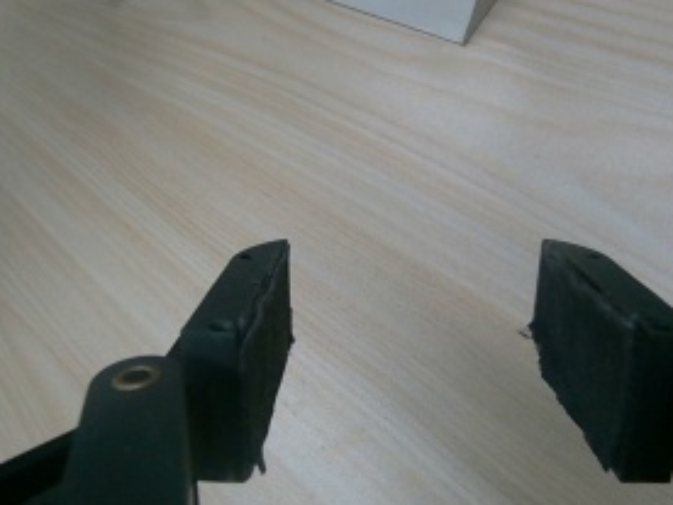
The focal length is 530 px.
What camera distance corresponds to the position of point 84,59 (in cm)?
29.7

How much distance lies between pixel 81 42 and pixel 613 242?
0.29 m

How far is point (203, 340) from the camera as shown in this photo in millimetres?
73

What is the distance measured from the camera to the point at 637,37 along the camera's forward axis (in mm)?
182

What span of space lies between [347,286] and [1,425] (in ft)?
0.52

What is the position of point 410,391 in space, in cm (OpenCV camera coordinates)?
(2.4, 4.4, 16.9)

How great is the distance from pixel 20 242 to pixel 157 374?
23.0cm

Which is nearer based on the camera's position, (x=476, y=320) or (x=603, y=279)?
(x=603, y=279)

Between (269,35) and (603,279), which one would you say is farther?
(269,35)

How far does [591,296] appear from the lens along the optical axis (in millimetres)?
77

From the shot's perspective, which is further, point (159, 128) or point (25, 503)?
point (159, 128)

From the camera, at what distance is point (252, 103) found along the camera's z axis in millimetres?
239

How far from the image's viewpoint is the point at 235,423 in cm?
7.4

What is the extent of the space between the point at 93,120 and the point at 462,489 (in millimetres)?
243

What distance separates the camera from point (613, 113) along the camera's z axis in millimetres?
176

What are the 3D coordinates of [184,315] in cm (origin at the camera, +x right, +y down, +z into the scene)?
(-5.9, 2.5, 21.1)

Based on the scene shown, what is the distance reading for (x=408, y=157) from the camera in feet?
0.65

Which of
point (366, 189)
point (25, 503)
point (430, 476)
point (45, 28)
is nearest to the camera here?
point (25, 503)

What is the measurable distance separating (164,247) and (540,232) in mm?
150

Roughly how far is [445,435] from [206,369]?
108mm

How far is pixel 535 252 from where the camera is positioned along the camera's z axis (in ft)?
0.56

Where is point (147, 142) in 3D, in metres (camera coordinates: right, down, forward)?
(-0.089, -0.052, 0.255)

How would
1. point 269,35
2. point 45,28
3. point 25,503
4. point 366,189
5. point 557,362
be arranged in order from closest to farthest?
1. point 25,503
2. point 557,362
3. point 366,189
4. point 269,35
5. point 45,28
